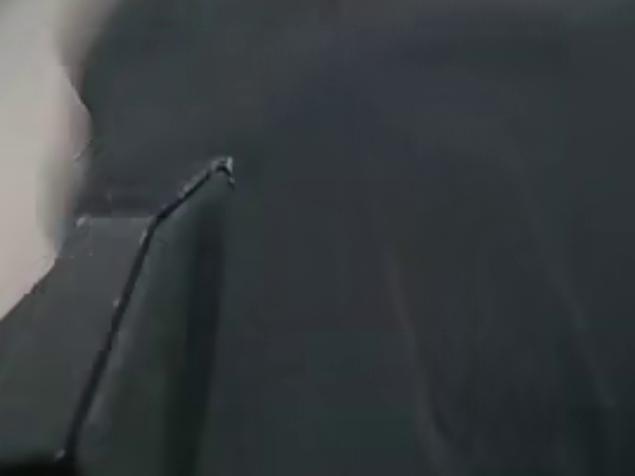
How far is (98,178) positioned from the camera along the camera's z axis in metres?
0.219

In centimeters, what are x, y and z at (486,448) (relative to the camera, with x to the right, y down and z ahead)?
(2.6, 3.2, 14.3)

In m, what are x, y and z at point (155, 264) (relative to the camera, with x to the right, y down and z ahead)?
(-0.013, 0.002, 0.078)

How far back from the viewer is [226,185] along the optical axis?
0.356ft

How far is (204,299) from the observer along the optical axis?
0.300 feet

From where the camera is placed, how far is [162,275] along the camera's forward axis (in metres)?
0.079

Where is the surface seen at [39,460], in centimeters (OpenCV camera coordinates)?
(-1.8, 1.4, 6.3)

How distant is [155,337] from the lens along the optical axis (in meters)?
0.076

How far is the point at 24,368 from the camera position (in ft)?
0.226

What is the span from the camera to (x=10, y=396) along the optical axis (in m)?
0.067

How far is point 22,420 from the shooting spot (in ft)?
0.215

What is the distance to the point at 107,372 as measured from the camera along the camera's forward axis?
6.8 centimetres
